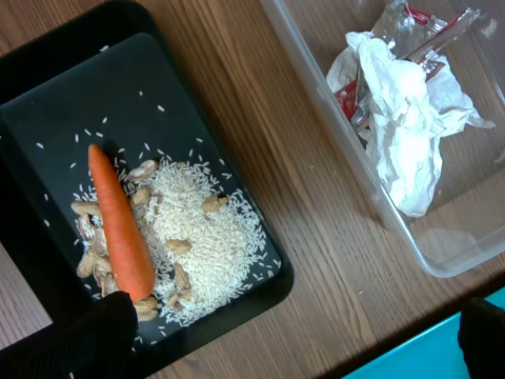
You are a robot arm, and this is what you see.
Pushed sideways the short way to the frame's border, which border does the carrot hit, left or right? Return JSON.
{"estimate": "left"}
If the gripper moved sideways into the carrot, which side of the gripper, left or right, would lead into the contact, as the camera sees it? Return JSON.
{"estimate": "left"}
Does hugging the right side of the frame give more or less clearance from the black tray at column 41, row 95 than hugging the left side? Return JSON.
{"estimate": "more"}
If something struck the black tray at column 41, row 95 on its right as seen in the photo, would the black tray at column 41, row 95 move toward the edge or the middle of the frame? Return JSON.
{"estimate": "the edge"}
